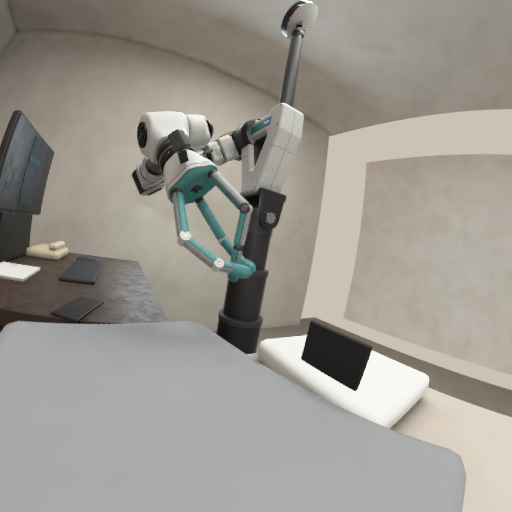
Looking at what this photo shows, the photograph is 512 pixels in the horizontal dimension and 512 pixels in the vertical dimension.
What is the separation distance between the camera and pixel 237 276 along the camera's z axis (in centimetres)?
27.7

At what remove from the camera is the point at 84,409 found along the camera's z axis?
10.1 cm

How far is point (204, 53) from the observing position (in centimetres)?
172.0

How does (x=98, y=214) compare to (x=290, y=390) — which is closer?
(x=290, y=390)

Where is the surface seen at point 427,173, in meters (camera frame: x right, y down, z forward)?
(2.753, -1.324, 2.771)

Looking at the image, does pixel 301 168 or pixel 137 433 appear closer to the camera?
pixel 137 433

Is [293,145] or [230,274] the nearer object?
[230,274]

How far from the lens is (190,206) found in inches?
84.01

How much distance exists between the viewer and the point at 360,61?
1.476 metres

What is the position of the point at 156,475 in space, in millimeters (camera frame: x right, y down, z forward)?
(-54, 119, 74)

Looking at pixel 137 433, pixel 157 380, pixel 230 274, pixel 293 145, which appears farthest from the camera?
pixel 293 145

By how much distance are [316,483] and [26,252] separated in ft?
4.690

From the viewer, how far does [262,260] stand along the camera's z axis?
0.670m

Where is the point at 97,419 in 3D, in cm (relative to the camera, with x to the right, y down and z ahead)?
(-10.6, 10.9, 9.8)

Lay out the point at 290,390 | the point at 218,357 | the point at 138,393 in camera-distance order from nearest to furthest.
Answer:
the point at 138,393 < the point at 290,390 < the point at 218,357

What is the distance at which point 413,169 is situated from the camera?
2982 millimetres

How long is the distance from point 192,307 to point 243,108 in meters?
2.311

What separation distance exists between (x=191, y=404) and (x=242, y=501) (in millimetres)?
91

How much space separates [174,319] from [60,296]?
5.774 feet

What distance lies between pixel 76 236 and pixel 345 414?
2.193m

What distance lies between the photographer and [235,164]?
91.80 inches

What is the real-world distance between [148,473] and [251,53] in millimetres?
2732

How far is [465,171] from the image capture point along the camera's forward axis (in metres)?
2.213
